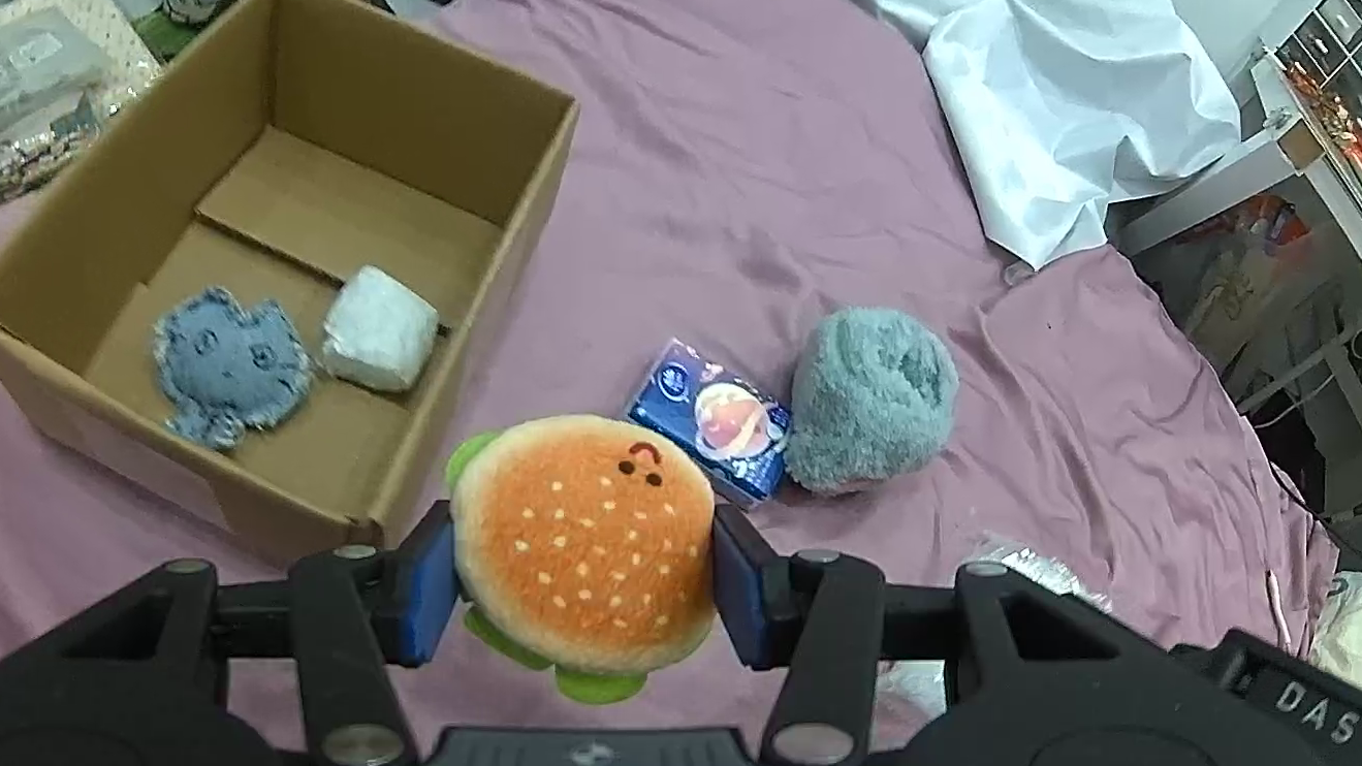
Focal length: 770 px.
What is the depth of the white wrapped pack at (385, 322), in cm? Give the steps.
Real size ≈ 4.4 cm
Edge pixels: (352, 383), (405, 286)
Size in the image = √((405 - 352)² + (383 - 286)²) = 111 px
Depth = focal length × real size / size in the image = 770 × 4.4 / 111 = 30.5 cm
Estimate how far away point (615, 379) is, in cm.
33.9
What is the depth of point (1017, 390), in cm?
40.6
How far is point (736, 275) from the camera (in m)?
0.388
